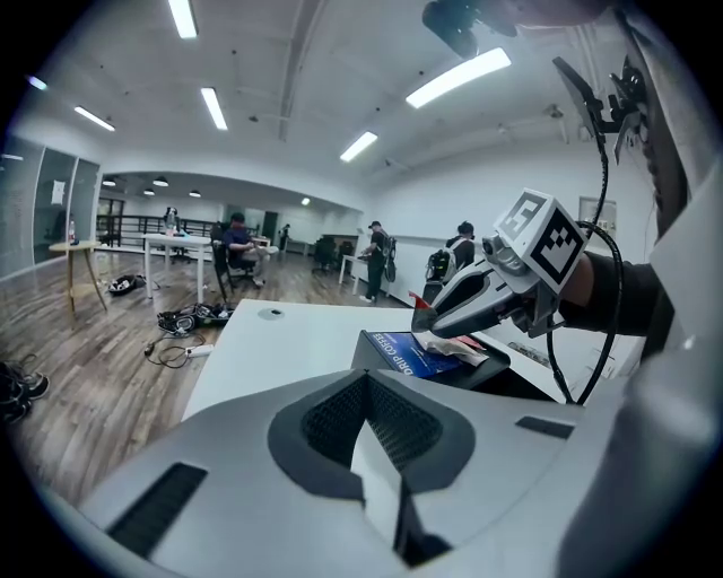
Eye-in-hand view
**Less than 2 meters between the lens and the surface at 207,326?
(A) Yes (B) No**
(A)

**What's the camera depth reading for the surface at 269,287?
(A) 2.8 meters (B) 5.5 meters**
(A)

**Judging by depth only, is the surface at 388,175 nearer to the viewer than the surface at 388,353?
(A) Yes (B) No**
(B)

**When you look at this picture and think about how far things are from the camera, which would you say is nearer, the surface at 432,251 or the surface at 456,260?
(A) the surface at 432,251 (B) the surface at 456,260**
(B)

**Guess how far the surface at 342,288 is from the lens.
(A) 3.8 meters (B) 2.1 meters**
(A)

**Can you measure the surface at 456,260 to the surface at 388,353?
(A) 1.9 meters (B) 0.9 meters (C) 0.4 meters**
(A)

